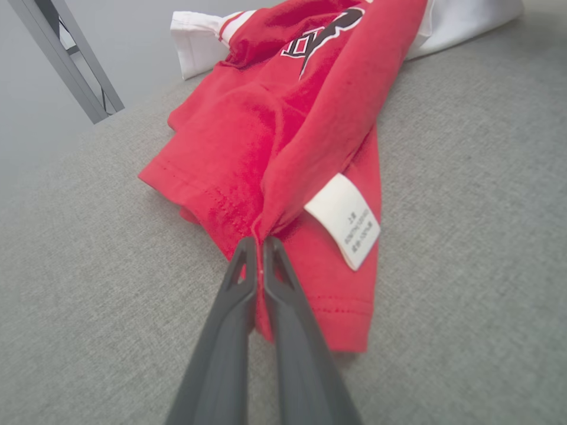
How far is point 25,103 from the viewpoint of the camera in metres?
0.439

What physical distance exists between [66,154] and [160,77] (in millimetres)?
383

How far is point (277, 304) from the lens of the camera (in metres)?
0.074

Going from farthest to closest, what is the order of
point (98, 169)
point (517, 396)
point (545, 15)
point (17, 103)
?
point (17, 103) → point (545, 15) → point (98, 169) → point (517, 396)

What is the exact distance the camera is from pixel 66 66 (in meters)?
0.456

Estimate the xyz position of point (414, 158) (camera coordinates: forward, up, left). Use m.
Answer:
(0.165, 0.030, -0.071)

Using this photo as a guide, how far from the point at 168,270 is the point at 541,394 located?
0.150 metres

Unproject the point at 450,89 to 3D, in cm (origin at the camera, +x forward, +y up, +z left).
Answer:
(20.0, 8.3, -11.2)

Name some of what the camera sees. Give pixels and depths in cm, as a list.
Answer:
- garment [265,136]: 15.2 cm

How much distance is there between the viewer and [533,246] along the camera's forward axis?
0.129 m

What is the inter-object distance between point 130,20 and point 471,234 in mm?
607

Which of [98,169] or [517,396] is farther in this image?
[98,169]

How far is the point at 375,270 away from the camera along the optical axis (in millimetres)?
121

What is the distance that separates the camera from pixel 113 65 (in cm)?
50.4

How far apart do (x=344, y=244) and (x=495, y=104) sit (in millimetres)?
157

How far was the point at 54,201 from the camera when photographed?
0.199m

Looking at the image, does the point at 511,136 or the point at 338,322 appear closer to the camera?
the point at 338,322

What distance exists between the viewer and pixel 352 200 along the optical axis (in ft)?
0.375
